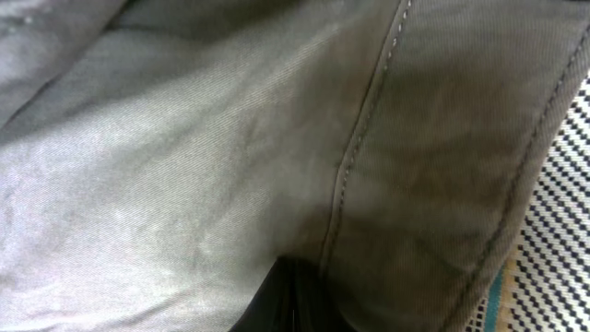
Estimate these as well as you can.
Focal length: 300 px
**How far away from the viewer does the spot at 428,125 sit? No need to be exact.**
0.08 meters.

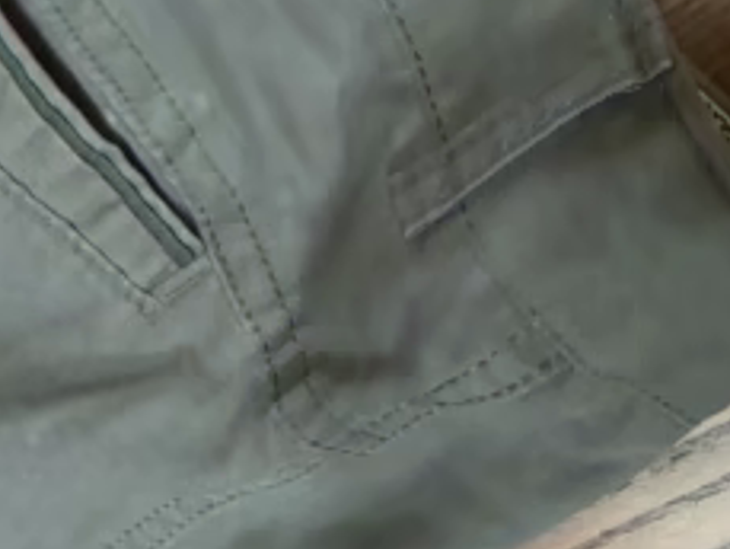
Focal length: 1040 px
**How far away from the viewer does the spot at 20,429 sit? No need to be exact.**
0.23 meters.

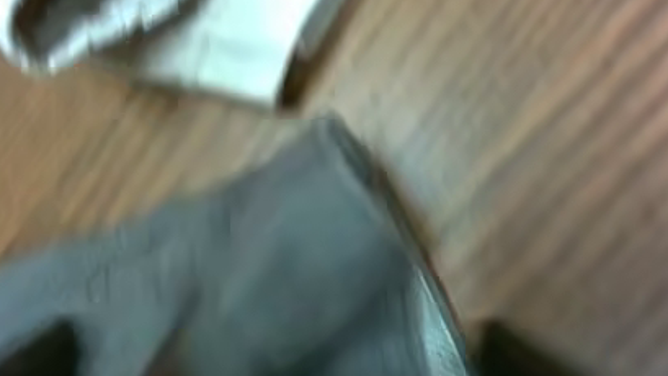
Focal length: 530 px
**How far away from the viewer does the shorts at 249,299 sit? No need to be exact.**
0.17 meters.

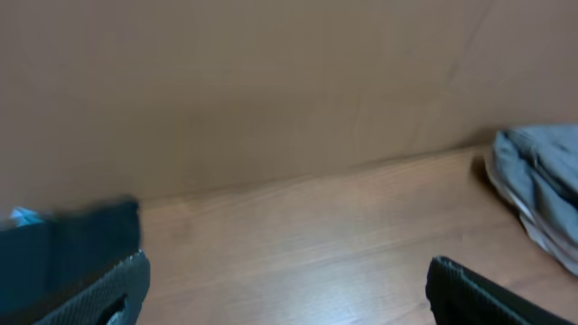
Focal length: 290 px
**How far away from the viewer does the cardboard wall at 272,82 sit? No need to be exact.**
0.37 meters.

